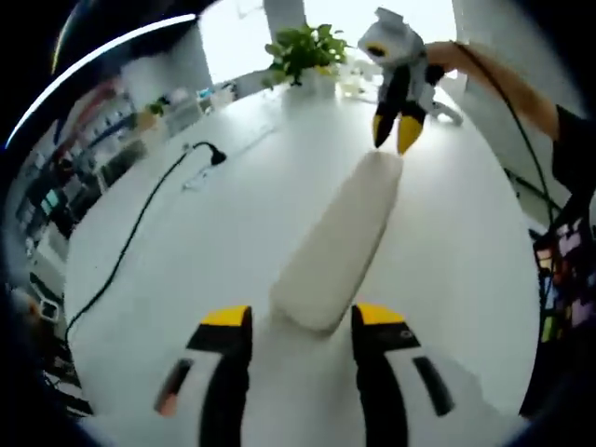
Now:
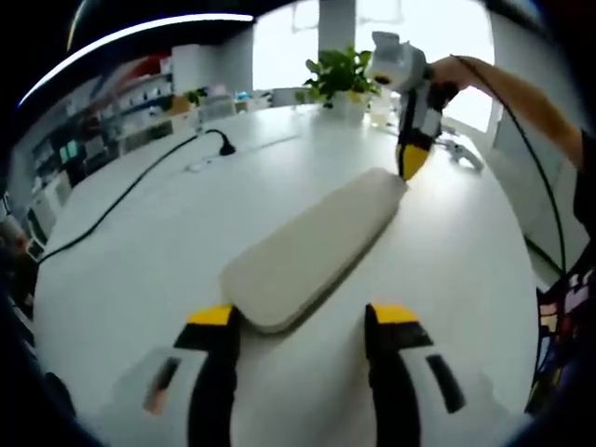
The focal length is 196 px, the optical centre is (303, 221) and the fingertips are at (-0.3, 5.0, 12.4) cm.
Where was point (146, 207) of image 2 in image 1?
[158, 239]
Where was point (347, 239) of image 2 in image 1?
[368, 226]
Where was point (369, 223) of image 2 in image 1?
[381, 209]
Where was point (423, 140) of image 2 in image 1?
[417, 113]
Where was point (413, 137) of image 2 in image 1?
[405, 111]
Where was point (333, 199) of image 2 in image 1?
[344, 195]
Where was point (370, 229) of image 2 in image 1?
[383, 214]
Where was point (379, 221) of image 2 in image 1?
[388, 202]
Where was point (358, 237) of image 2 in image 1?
[375, 225]
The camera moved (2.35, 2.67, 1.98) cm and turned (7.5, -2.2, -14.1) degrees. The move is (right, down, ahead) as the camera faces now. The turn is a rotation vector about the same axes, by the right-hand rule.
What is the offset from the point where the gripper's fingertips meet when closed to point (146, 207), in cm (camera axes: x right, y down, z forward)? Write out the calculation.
In image 1: (158, 239)
Lens distortion: noticeable, but triangulation still works here
Corrected for the turn = (158, 239) rotated by (-7.5, 2.2, 14.1) degrees = (165, 230)
Disparity in y = 230 − 207 = 23 px
Pixels from centre = 230 − 221 = 9 px
Depth = (focal length × move down − pixels from centre × move ahead) ÷ disparity = (196 × 2.67 − 9 × 1.98) ÷ 23 = (523.32 − 17.82) ÷ 23 = 505.5 ÷ 23 = 22.0 cm
Right of the camera ≈ -23.4 cm
Down from the camera ≈ -2.1 cm
Offset = (right, down, depth) − fingertips = (-23.4, -2.1, 22.0) − (-0.3, 5.0, 12.4) = (-23.1, -7.1, 9.6) cm
Between the fingers? no
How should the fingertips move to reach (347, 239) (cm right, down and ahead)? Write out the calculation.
In image 1: (368, 226)
Lens distortion: small
Corrected for the turn = (368, 226) rotated by (-7.5, 2.2, 14.1) degrees = (371, 269)
Disparity in y = 269 − 239 = 30 px
Pixels from centre = 269 − 221 = 48 px
Depth = (focal length × move down − pixels from centre × move ahead) ÷ disparity = (196 × 2.67 − 48 × 1.98) ÷ 30 = (523.32 − 95.04) ÷ 30 = 428.28 ÷ 30 = 14.3 cm
Right of the camera = (x − centre x) × depth ÷ focal length = (347 − 303) × 14.3 ÷ 196 = 3.2 cm
Down from the camera = (y − centre y) × depth ÷ focal length = (239 − 221) × 14.3 ÷ 196 = 1.3 cm
Offset = (right, down, depth) − fingertips = (3.2, 1.3, 14.3) − (-0.3, 5.0, 12.4) = (3.5, -3.7, 1.9) cm
Between the fingers? no
